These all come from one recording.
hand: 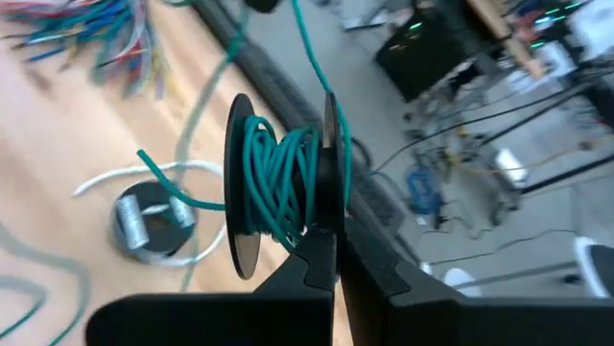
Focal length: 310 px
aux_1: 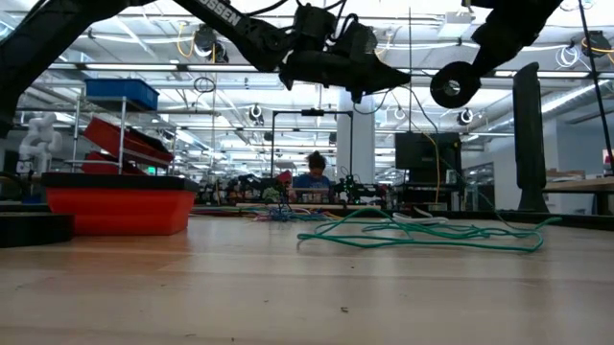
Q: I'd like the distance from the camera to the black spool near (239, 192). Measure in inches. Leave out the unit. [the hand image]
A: 4.3
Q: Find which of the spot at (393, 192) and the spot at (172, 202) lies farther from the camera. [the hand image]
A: spot at (393, 192)
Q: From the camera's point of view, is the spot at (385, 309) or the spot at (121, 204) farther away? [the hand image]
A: spot at (121, 204)
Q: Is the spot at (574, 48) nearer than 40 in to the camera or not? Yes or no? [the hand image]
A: no
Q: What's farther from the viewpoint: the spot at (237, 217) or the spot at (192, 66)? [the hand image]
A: spot at (192, 66)
